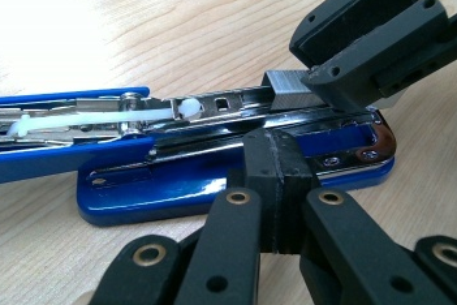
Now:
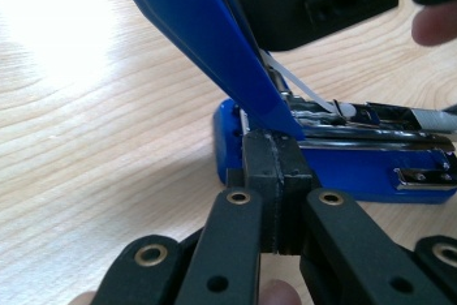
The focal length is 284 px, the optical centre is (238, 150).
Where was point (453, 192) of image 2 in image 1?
[390, 166]
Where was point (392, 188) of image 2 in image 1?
hidden
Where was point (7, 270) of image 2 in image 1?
out of view
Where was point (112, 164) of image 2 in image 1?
out of view
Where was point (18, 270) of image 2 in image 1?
out of view
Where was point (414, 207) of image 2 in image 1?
hidden
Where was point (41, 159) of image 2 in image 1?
out of view
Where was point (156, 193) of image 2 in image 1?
[0, 247]
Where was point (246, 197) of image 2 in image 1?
on the gripper
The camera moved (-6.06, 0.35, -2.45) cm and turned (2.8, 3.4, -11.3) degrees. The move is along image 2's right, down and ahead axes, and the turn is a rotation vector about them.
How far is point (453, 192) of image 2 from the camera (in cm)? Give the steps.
Match in image 1: (390, 166)
Lens distortion: small
With the camera's turn undone = (390, 166) rotated by (-2.8, -3.4, 11.3) degrees = (363, 206)
Parallax in x = 363 - 453 = -90 px
Pixels from centre = 363 - 238 = 125 px
Depth = (focal length × move right - pixels from centre × move ahead) / parallax = (284 × (-6.06) - 125 × (-2.45)) / (-90) = (-1721.04 - (-306.25)) / (-90) = -1414.79 / (-90) = 15.7 cm
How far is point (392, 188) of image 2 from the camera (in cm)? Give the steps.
Match in image 1: hidden, so can't triangulate
Depth ≈ 13.9 cm
